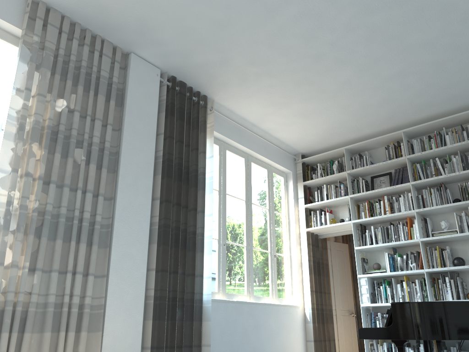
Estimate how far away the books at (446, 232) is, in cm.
499.4
